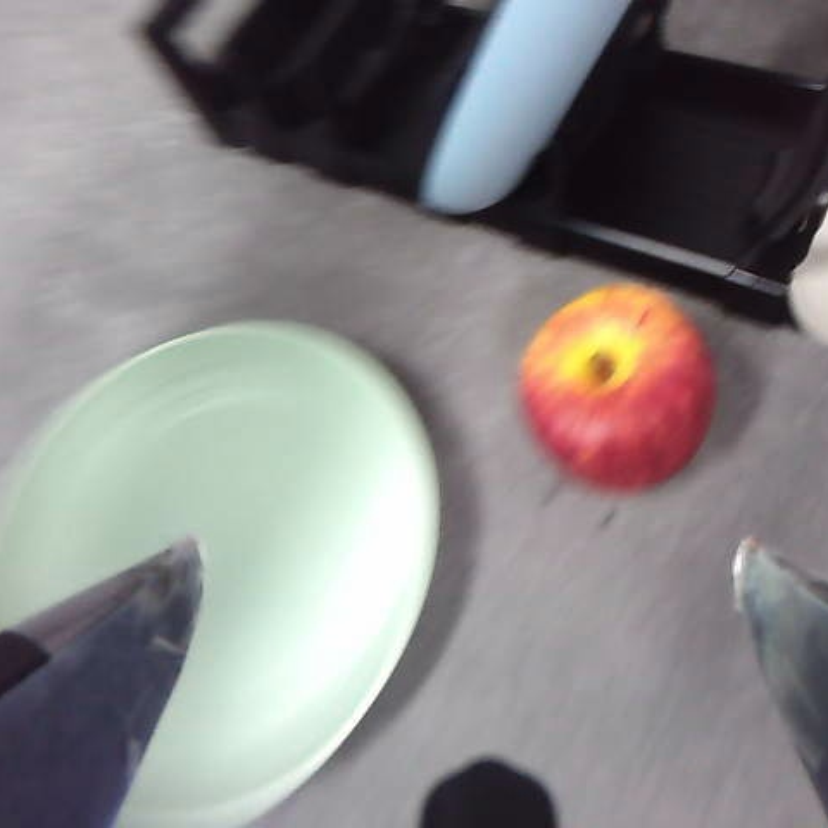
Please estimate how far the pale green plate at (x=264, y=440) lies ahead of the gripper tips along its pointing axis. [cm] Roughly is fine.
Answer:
21 cm
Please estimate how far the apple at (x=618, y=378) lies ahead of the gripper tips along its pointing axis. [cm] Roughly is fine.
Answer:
14 cm
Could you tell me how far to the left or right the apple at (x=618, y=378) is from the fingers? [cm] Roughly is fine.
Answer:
right by 5 cm
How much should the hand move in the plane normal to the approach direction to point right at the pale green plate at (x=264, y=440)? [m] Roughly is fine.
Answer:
left by 0.10 m, down by 0.07 m
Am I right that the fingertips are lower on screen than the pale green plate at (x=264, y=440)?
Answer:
yes
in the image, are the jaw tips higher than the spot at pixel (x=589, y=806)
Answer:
yes
